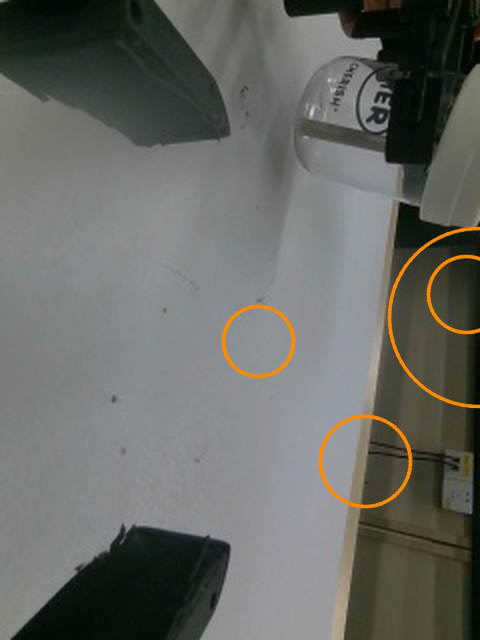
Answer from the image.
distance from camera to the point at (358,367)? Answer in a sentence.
The estimated depth of the point at (358,367) from the camera is 43.7 centimeters.
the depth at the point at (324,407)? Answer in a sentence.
The scene depth at the point at (324,407) is 36.6 centimeters.
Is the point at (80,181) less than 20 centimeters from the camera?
yes
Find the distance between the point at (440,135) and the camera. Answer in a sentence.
In camera coordinates, the point at (440,135) has a depth of 21.2 centimeters.
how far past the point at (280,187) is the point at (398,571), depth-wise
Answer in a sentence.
Subtracting the depth of the point at (280,187) from that of the point at (398,571) gives 102.9 centimeters.
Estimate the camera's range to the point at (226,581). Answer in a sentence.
Judging by eye, the point at (226,581) is 25.1 centimeters from the camera.
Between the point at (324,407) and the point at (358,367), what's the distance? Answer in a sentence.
The direct distance between the point at (324,407) and the point at (358,367) works out to 9.0 centimeters.
